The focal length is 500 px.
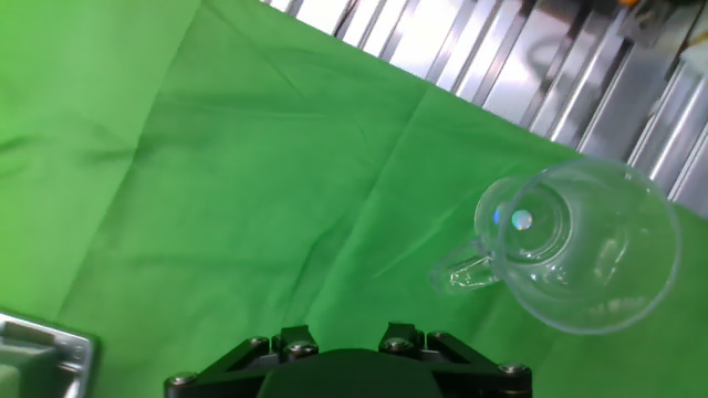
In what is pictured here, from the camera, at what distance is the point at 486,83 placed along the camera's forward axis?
38.2 cm

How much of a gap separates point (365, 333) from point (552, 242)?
0.160 meters

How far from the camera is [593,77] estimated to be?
37.9 centimetres

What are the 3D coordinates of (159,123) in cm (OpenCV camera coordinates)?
(-15.2, -5.5, 38.7)

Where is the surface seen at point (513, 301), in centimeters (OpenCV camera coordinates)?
(12.0, 8.2, 38.6)

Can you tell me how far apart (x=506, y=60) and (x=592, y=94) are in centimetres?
7.0

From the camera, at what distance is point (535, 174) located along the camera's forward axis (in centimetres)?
37.9

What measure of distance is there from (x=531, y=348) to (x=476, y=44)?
237 mm

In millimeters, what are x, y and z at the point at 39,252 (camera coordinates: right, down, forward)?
(-253, 46, 399)

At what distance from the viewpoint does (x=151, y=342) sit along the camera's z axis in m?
0.401

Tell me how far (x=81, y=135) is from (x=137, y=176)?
0.054 m

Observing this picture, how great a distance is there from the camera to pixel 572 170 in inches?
14.86

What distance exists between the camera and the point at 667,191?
1.245 ft

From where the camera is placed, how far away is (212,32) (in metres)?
0.380

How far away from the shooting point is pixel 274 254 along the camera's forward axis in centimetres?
39.2

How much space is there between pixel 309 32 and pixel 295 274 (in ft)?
0.611

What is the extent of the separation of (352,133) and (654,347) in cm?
28.2

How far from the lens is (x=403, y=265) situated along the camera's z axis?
389mm
